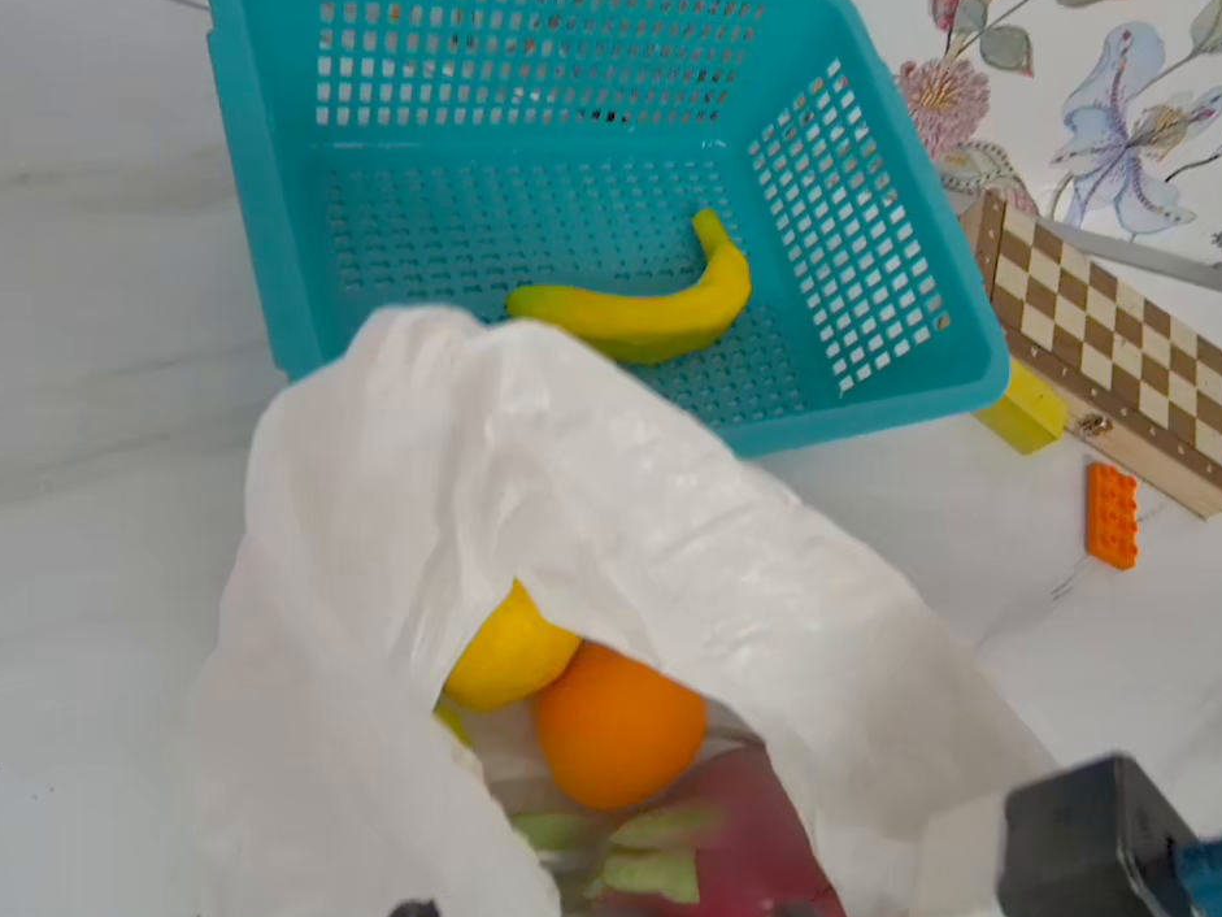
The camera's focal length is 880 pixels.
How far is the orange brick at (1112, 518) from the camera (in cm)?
57.2
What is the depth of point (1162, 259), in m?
0.769
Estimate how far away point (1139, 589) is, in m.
0.579
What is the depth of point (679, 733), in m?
0.361
